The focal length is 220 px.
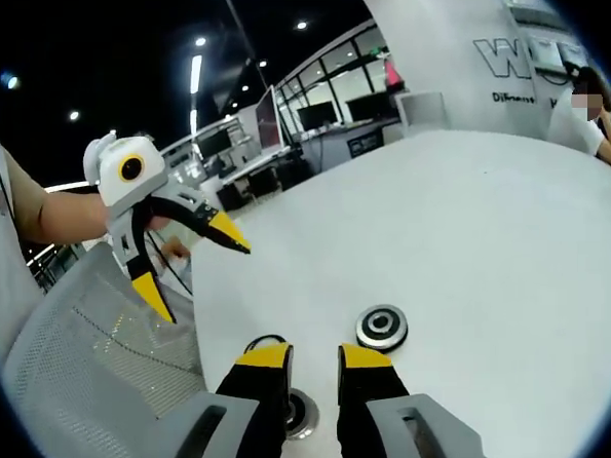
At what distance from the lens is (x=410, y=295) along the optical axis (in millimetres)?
185

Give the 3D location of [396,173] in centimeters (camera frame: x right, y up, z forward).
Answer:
(22.2, 13.8, 48.6)

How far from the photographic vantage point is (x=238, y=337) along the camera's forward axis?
21.1cm

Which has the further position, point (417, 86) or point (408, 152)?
point (417, 86)

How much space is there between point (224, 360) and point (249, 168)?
603mm

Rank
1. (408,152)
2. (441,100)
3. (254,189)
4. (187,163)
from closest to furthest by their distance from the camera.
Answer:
1. (408,152)
2. (441,100)
3. (254,189)
4. (187,163)

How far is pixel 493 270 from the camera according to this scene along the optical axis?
159 millimetres

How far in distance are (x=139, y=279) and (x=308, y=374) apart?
0.529 feet

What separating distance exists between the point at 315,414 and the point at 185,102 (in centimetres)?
447.9

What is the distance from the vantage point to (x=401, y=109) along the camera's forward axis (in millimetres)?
1413

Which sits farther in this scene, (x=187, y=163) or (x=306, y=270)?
(x=187, y=163)

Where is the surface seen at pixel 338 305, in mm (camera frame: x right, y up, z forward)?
(33, -77, 208)

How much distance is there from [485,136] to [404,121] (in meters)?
1.030

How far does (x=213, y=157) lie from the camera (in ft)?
10.379

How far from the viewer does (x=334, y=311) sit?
203mm

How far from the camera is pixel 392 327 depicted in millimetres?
144

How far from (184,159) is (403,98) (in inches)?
172.11

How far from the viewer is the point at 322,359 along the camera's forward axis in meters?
0.158

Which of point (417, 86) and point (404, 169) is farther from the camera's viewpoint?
point (417, 86)

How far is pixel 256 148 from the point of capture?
3939mm

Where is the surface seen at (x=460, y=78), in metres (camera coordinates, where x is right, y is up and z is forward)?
(1.562, 1.571, 1.392)

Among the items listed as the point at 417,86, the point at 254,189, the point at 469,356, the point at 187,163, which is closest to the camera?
the point at 469,356

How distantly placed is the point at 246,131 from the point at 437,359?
486.2cm
